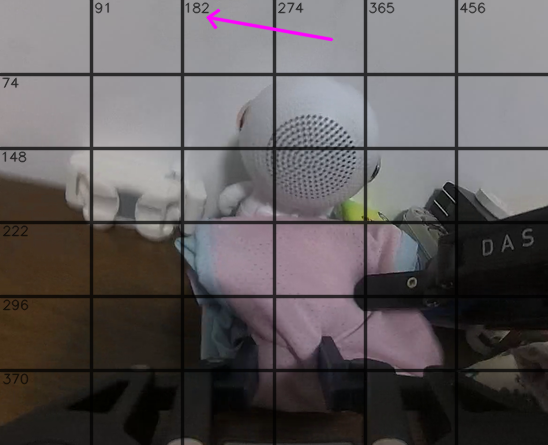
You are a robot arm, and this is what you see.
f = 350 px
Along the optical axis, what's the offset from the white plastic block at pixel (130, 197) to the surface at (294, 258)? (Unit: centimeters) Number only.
-5.2
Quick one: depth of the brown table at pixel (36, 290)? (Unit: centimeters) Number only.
14.9
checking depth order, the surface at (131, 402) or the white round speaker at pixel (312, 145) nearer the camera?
surface at (131, 402)
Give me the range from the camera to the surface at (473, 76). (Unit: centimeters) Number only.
21.8
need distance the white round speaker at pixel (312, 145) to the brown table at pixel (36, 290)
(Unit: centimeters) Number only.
16.0
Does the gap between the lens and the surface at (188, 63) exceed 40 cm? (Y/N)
N
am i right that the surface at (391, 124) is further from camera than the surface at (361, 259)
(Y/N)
Y
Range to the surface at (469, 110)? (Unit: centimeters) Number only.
23.2
